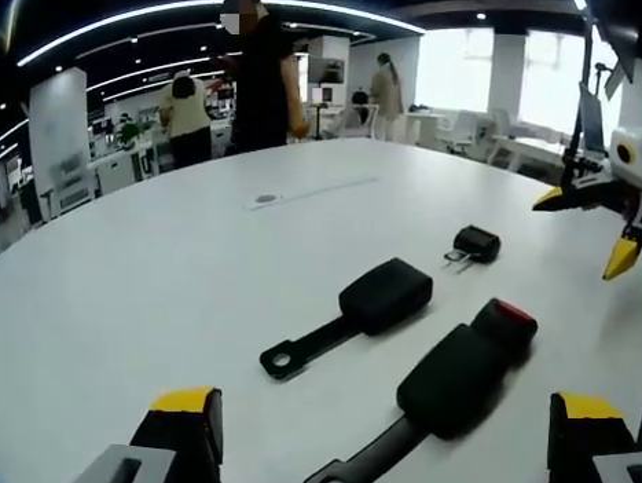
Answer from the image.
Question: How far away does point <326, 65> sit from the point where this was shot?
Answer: 445.8 cm

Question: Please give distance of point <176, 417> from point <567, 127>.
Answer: 456.7 cm

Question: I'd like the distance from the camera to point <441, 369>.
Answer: 15.7 cm

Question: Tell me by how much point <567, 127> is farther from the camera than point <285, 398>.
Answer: 253.0 cm

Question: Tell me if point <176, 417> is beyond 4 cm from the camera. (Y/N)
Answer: Y

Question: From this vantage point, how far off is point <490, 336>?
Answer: 18.1 cm

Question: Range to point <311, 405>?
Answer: 17.5 cm

